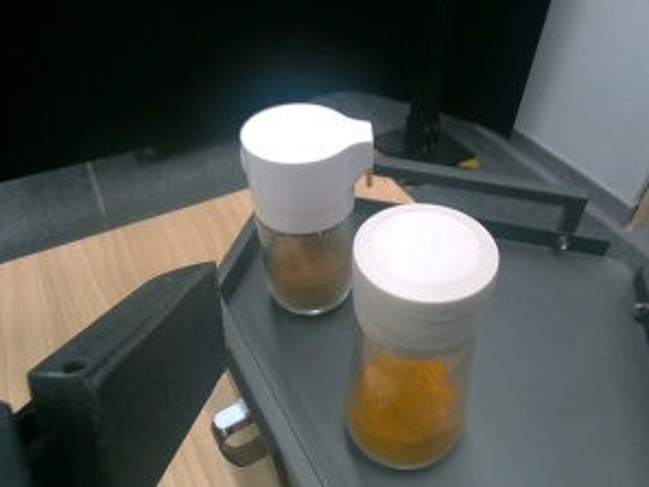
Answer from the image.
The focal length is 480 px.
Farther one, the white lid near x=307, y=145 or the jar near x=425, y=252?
the white lid
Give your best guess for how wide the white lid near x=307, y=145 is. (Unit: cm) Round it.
about 7 cm
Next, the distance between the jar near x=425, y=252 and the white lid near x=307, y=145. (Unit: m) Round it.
about 0.11 m
